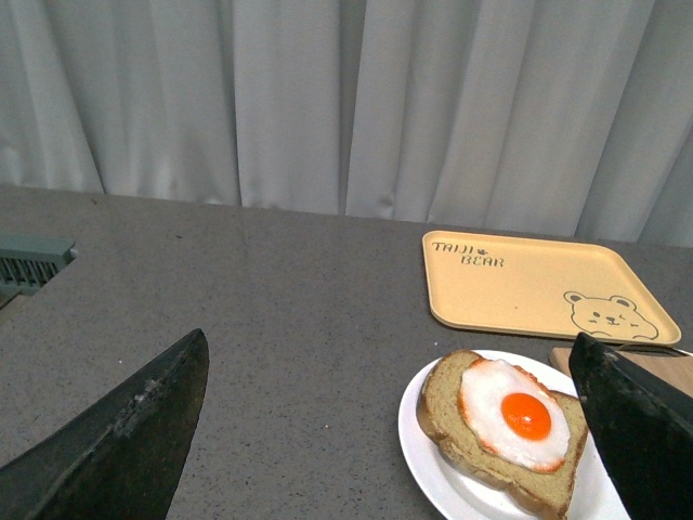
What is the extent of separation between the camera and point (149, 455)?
2.92 inches

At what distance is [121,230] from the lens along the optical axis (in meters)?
0.686

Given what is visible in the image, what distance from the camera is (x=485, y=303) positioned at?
0.570m

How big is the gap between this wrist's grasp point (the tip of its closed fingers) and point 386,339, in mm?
410

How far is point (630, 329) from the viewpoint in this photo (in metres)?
0.543

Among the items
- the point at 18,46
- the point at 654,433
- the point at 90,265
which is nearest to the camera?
the point at 654,433

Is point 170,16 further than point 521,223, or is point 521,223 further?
point 521,223

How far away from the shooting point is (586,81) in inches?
23.75

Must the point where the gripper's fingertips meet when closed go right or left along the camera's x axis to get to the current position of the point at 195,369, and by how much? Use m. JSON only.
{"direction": "left", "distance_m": 0.042}

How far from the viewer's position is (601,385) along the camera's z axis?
87 mm

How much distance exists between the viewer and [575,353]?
0.098m

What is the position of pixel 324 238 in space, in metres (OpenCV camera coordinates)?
(-0.035, -0.044, 0.693)

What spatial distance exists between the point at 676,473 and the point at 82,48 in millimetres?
830

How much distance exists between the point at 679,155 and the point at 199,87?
75.4 centimetres

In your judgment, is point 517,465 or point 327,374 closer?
point 517,465

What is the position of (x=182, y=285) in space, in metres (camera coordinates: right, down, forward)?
(-0.217, 0.025, 0.571)

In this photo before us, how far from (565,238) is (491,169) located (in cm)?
18.9

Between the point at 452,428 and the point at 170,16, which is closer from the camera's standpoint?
the point at 452,428

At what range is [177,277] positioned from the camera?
0.585 m

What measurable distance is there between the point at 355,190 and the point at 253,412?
0.429 meters

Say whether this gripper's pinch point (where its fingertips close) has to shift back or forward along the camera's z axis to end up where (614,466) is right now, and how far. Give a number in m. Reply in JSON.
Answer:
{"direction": "back", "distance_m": 0.018}

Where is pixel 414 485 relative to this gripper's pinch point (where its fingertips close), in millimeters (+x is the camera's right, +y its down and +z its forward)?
(46, 163, 254)

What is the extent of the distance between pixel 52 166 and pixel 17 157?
0.070 metres

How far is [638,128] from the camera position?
650 mm

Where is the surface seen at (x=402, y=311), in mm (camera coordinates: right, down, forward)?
(72, 57, 552)

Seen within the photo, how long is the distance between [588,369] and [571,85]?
2.123 ft

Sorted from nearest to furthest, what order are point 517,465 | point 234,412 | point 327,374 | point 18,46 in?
point 517,465 → point 234,412 → point 327,374 → point 18,46
